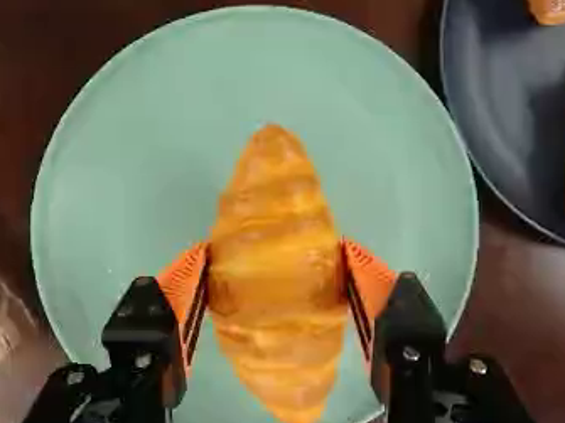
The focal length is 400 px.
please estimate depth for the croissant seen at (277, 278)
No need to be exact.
7 inches.
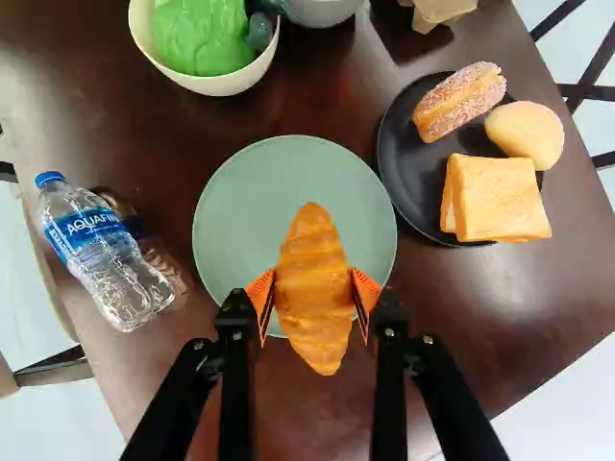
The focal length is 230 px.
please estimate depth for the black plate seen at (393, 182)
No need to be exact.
12 inches.
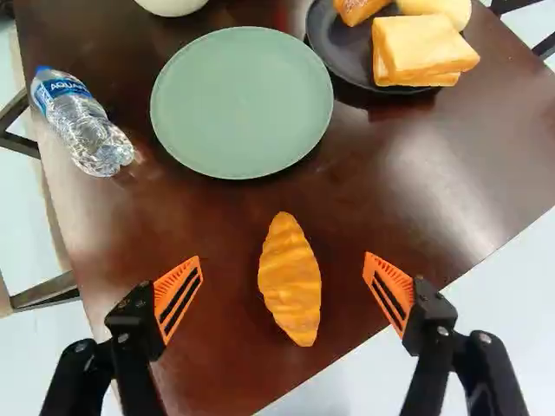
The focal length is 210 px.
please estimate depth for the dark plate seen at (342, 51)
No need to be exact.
13 inches.
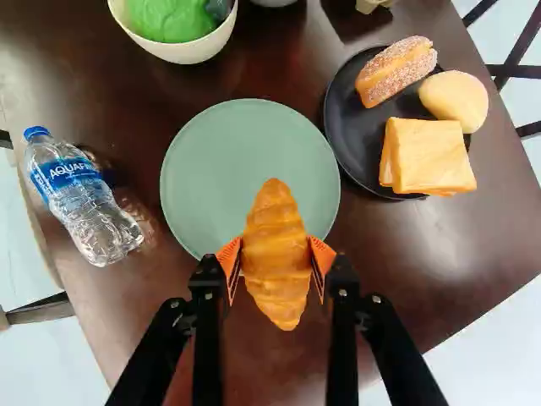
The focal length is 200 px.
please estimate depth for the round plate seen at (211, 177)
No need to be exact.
12 inches.
